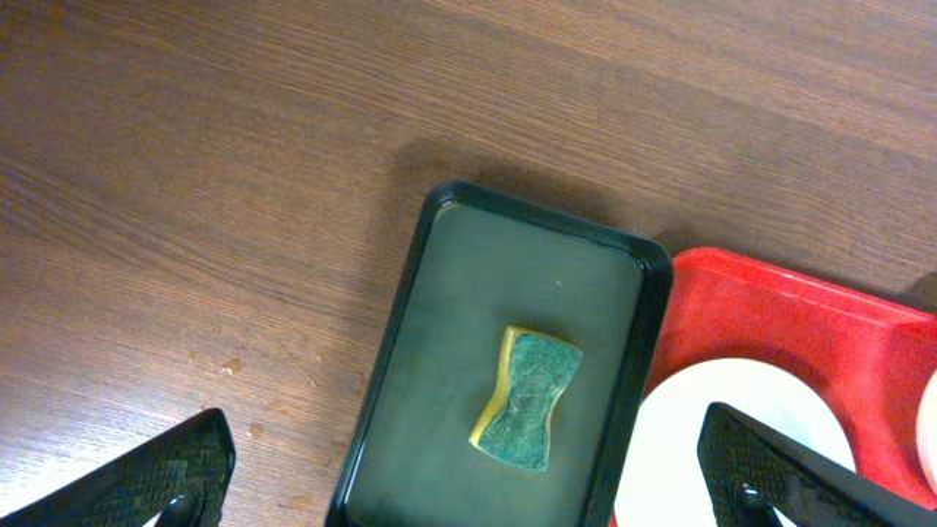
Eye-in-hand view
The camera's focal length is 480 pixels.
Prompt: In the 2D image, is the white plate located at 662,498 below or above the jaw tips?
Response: below

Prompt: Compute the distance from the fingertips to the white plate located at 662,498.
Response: 34.1 centimeters

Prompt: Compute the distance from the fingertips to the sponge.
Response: 25.6 centimeters

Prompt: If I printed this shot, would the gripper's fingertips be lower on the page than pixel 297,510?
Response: no

